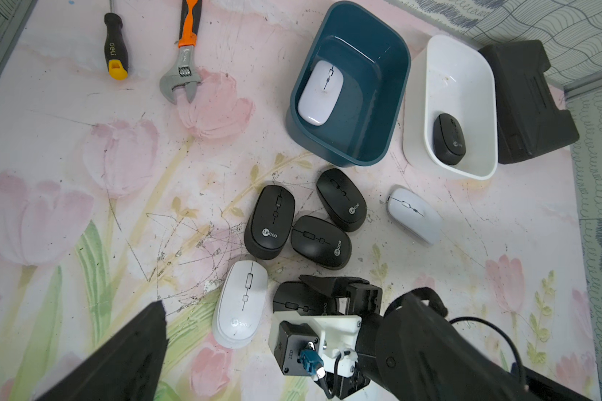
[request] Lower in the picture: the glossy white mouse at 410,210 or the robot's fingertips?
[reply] the robot's fingertips
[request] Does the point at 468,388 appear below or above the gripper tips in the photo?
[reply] below
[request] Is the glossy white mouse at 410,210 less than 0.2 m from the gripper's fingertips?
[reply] no
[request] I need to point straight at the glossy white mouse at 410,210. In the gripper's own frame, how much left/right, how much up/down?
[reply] right 0.210 m, then down 0.144 m
